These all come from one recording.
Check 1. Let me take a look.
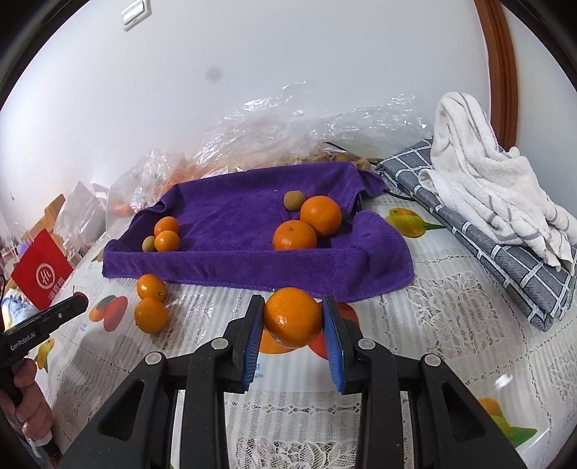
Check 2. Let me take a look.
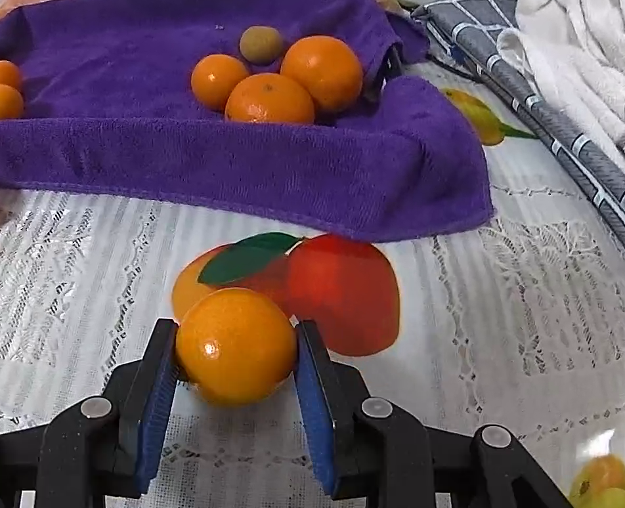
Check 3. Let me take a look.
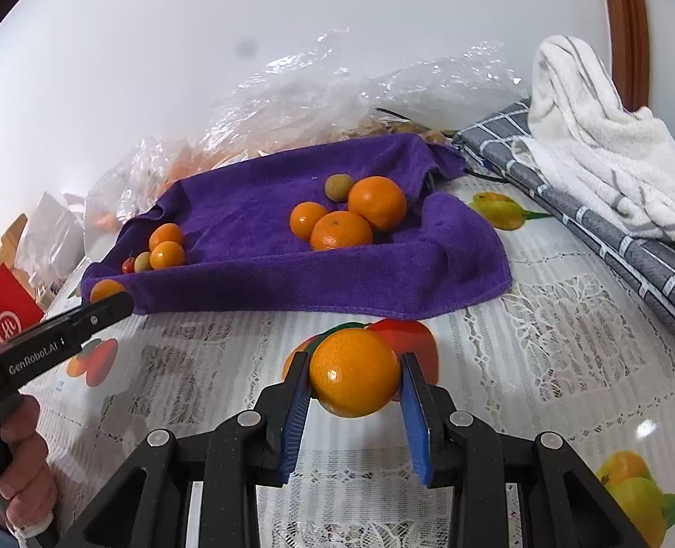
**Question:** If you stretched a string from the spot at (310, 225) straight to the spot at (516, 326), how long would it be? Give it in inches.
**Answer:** around 6.1in

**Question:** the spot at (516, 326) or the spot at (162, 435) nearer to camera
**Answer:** the spot at (162, 435)

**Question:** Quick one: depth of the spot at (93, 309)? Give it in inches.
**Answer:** around 5.8in

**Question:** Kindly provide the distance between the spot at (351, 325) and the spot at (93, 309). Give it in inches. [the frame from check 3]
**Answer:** around 6.6in

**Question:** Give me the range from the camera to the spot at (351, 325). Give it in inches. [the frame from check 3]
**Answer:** around 6.9in

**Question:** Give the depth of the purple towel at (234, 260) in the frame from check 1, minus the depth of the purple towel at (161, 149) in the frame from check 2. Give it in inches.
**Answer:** 1.4in

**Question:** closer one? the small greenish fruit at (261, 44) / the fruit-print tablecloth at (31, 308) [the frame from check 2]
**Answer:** the fruit-print tablecloth

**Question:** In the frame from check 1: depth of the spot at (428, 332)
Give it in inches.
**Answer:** around 5.2in

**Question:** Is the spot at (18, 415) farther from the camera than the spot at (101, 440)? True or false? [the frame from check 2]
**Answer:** true

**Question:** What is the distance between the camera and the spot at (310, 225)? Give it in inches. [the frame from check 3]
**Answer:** around 8.8in

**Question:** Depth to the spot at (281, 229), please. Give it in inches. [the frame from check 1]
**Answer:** around 8.1in

